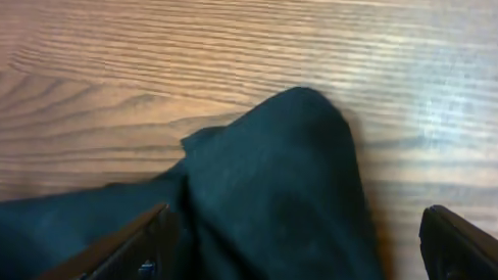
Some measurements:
What's the z-distance of the dark fabric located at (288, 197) from the camera? In millimeters, please. 174 millimetres
sideways move needed to align with the dark fabric? In millimeters, please. left 5 millimetres
